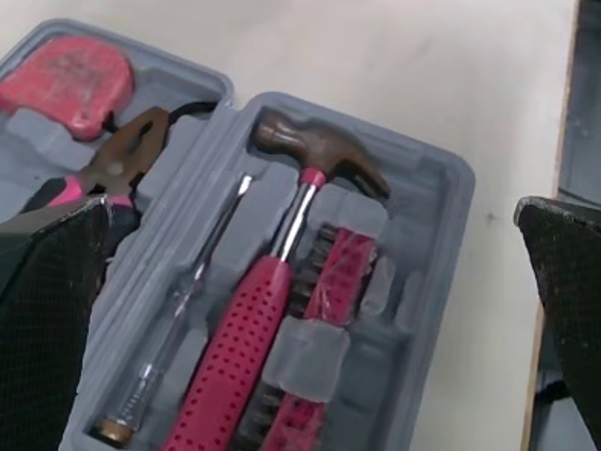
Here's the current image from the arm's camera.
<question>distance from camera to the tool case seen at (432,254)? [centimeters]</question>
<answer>28.1</answer>
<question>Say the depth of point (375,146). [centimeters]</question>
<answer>30.7</answer>
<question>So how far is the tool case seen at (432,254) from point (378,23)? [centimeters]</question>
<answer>17.4</answer>
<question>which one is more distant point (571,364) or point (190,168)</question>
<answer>point (190,168)</answer>
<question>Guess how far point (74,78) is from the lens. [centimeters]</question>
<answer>29.5</answer>
